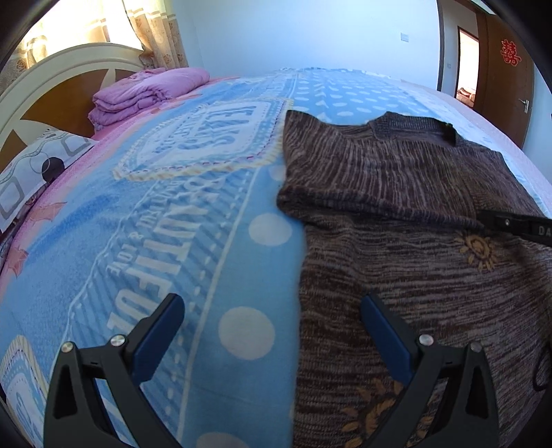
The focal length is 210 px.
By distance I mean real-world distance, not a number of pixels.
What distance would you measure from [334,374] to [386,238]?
0.095 m

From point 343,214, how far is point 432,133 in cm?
28.4

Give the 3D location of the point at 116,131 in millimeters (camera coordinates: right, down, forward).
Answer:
(-447, -302, 441)

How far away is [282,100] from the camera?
0.368 meters

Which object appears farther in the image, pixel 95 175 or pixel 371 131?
pixel 95 175

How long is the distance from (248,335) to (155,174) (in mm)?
225

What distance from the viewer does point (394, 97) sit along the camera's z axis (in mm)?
416

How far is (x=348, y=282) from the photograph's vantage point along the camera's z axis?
0.361 ft

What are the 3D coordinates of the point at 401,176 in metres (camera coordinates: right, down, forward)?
(0.128, -0.057, 0.170)

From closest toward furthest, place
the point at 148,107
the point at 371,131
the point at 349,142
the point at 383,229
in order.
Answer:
the point at 383,229
the point at 349,142
the point at 371,131
the point at 148,107

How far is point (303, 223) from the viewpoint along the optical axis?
14.5 centimetres

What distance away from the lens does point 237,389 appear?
0.268ft

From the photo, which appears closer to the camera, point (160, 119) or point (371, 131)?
point (371, 131)

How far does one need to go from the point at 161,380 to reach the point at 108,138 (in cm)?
63.6

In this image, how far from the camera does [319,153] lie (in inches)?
7.50

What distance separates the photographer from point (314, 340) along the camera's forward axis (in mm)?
92

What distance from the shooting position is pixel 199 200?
6.99 inches
